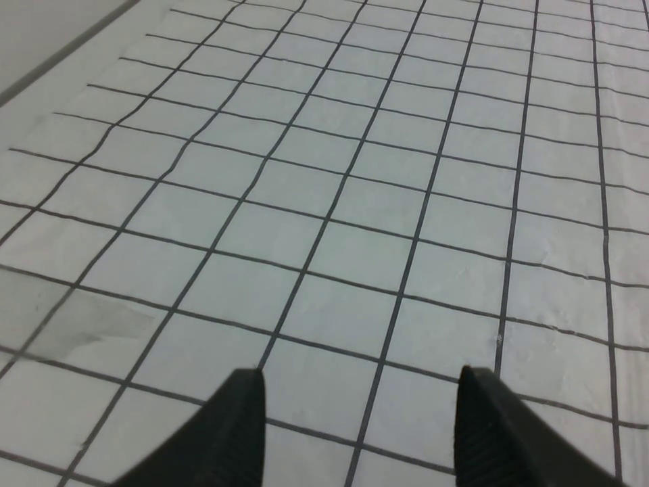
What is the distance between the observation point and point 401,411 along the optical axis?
241 mm

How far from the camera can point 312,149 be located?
1.208 feet

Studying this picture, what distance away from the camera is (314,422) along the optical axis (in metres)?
0.236

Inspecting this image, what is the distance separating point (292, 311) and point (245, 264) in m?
0.038

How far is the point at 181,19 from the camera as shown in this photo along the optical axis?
0.490m

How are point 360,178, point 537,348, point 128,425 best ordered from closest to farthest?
point 128,425, point 537,348, point 360,178

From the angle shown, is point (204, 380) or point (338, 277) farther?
point (338, 277)

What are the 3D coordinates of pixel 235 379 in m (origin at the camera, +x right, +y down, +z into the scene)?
(-0.015, 0.024, 0.107)

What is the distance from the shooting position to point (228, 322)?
0.882ft

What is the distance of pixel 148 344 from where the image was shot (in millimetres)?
259

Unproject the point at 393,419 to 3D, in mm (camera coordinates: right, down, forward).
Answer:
(27, 69, 238)

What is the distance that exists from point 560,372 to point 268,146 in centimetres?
20.8

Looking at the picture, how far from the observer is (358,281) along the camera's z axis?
0.953ft

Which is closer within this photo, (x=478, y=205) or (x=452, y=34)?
(x=478, y=205)

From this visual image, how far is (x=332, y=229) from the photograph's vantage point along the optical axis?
0.316 metres

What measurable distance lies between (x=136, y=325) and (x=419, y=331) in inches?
4.87

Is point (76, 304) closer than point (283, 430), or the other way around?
point (283, 430)

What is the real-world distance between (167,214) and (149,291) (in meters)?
0.054

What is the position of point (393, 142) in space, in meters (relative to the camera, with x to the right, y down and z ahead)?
(0.043, -0.063, 0.378)

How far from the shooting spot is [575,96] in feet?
1.406

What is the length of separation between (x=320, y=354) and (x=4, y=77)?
1.013ft

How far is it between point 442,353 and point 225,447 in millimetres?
189

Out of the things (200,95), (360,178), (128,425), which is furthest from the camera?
(200,95)
